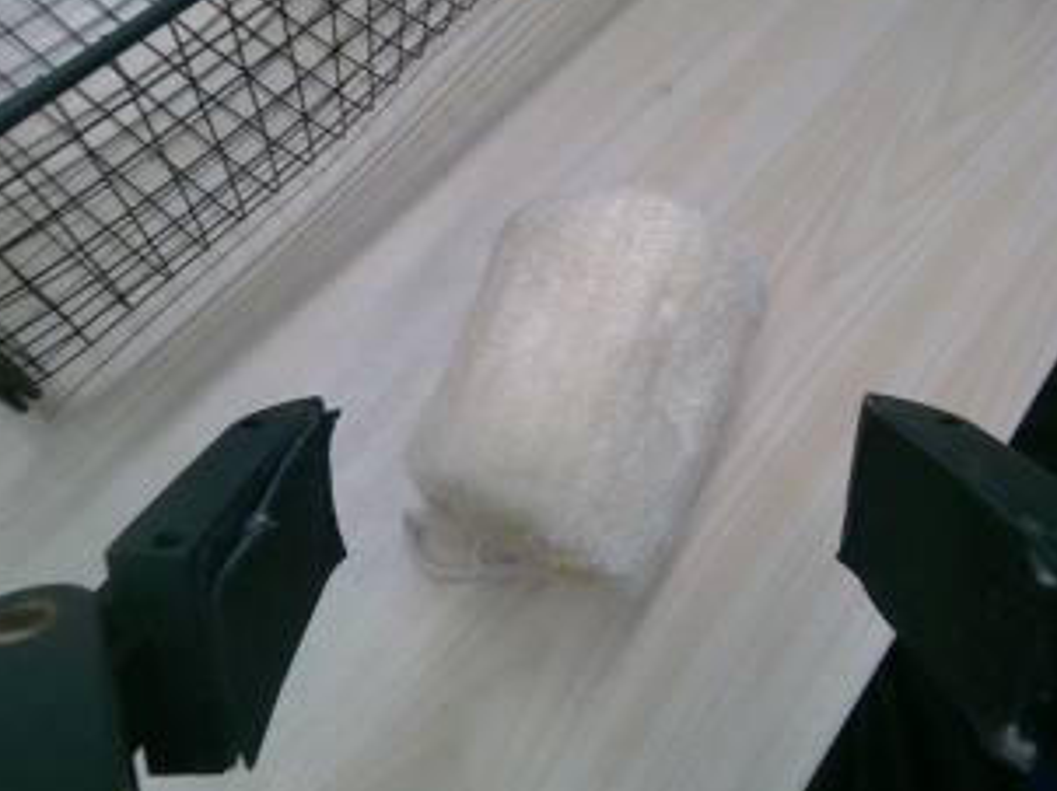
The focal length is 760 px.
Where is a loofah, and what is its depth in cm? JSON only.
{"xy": [565, 432], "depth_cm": 14.5}
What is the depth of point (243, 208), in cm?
21.9
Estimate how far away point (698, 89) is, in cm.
25.4
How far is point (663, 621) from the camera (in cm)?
19.3
